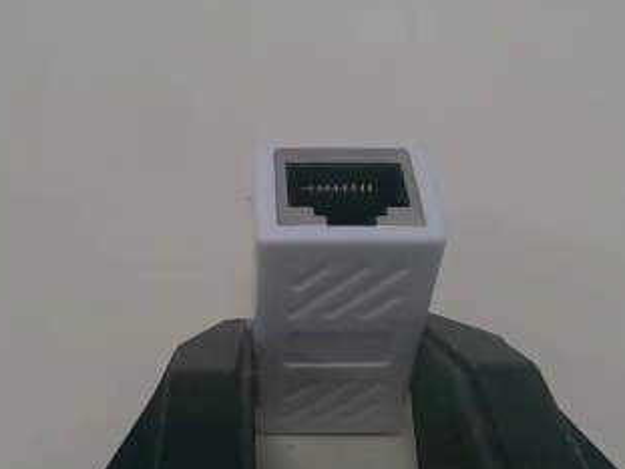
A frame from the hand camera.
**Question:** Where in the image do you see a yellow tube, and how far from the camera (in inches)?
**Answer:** I can't find the yellow tube in this picture.

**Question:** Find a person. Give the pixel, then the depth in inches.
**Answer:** There isn't a person in this view.

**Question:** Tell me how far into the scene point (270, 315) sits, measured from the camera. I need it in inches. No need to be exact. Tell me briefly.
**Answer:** 3 in, roughly.

